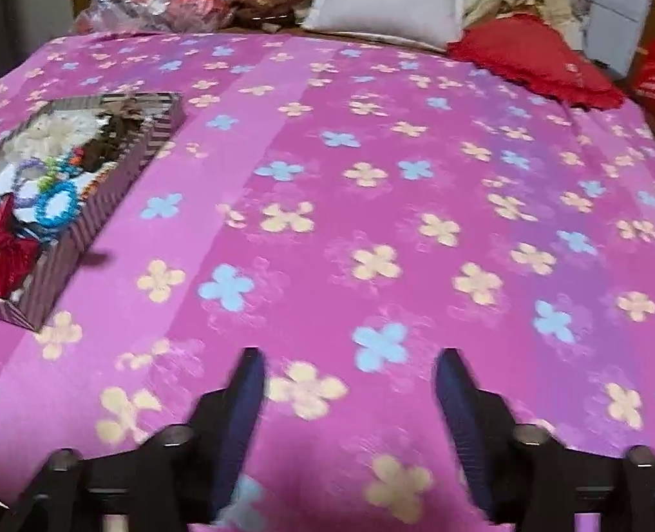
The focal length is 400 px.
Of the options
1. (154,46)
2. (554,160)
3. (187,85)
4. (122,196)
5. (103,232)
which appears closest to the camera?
(103,232)

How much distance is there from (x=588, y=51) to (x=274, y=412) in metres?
1.427

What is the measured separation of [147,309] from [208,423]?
0.205 metres

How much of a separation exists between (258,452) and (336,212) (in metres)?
0.213

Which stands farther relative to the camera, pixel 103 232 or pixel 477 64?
pixel 477 64

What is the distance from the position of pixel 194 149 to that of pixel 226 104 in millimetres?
120

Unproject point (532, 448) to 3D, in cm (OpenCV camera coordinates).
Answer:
(4.1, 3.7, 6.7)

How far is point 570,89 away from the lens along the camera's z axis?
629mm

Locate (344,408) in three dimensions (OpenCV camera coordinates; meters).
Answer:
(0.009, 0.084, 0.224)

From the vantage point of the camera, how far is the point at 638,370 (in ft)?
0.793

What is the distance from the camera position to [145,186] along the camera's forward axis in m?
0.356

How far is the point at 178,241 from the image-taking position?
30.8 centimetres

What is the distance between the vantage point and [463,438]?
85 mm

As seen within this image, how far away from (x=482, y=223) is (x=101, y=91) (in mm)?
597

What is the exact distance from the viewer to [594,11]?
0.879 meters

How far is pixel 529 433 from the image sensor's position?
7.1 cm

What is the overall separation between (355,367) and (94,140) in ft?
1.199

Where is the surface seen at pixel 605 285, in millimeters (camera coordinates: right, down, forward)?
(259, 19, 305)

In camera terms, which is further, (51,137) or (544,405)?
(51,137)

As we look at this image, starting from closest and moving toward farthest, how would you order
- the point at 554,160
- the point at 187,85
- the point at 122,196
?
the point at 122,196, the point at 554,160, the point at 187,85

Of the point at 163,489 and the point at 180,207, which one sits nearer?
the point at 163,489

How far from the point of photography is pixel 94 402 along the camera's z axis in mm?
209

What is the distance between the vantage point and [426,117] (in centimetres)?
49.6
